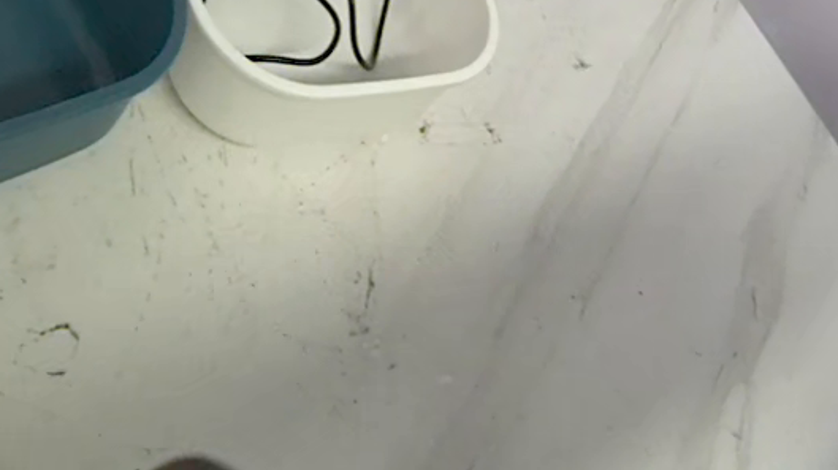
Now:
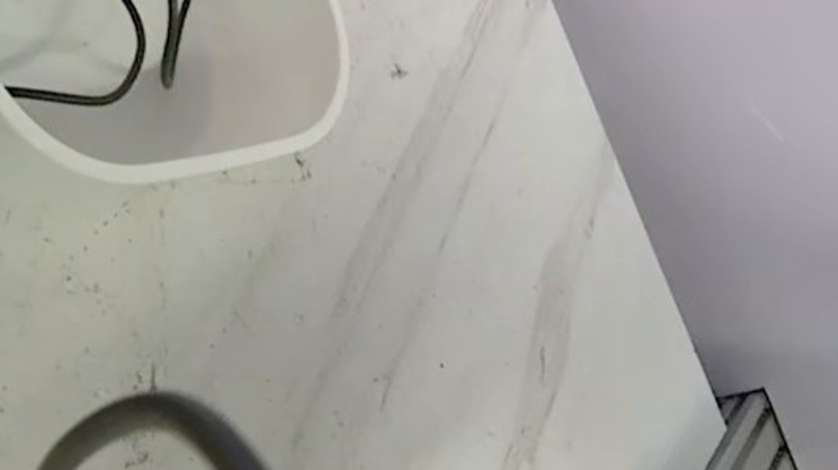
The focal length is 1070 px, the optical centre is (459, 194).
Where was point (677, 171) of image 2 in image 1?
out of view
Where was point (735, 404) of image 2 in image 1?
out of view
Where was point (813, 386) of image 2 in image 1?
out of view
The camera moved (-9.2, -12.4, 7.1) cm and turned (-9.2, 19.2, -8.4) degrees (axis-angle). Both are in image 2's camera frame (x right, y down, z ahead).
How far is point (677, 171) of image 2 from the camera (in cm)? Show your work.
Match in image 1: out of view, so can't triangulate
Depth by eye ≈ 79.0 cm
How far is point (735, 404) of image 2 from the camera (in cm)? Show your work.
Match in image 1: out of view, so can't triangulate
Depth by eye ≈ 79.8 cm
